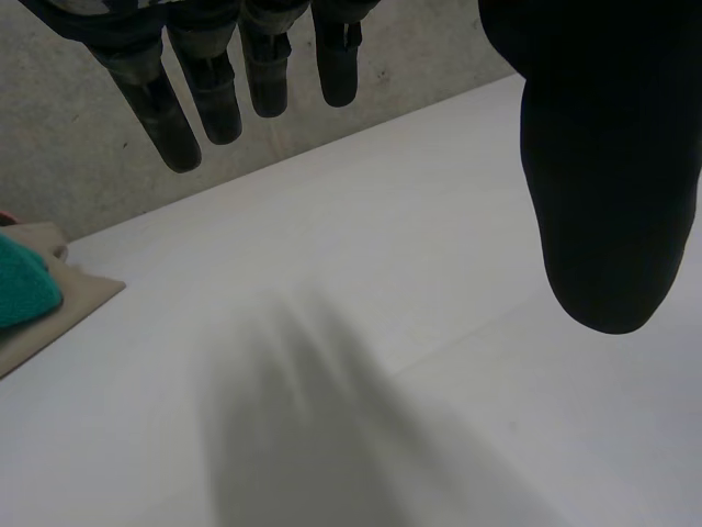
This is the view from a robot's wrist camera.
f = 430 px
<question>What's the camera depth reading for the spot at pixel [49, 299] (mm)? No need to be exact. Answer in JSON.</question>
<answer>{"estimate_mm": 350}</answer>
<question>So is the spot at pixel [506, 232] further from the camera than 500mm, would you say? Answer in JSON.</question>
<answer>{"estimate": false}</answer>
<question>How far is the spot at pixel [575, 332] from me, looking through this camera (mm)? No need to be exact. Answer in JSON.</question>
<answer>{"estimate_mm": 218}</answer>
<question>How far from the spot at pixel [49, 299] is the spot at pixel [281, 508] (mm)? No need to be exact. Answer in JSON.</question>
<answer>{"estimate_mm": 288}</answer>
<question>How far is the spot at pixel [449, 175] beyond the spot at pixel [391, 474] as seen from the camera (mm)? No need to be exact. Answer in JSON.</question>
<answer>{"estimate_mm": 265}</answer>
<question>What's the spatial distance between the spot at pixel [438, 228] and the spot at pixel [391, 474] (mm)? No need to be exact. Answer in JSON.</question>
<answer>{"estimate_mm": 215}</answer>
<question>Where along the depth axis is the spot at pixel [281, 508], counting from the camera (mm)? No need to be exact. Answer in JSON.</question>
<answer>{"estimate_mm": 176}</answer>
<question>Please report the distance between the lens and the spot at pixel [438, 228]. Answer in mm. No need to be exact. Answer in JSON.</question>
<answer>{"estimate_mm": 349}</answer>
